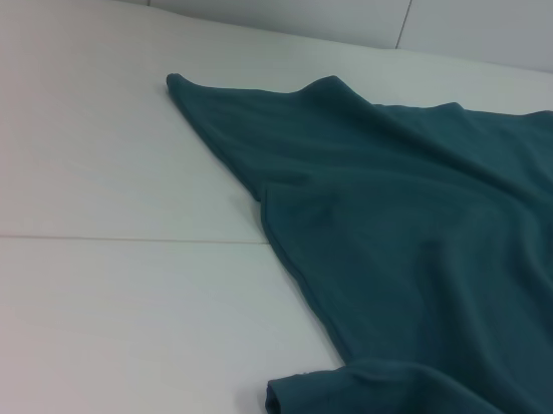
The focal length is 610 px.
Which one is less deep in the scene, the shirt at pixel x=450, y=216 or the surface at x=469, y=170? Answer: The shirt at pixel x=450, y=216, it seems.
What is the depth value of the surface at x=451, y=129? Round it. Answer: Roughly 64cm.
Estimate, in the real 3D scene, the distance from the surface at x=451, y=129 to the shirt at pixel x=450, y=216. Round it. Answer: Somewhere around 21cm.
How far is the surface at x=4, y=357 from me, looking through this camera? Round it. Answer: It's 25cm away.
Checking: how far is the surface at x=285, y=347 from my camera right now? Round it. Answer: Close to 29cm.
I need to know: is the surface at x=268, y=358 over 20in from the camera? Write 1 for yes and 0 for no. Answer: 0
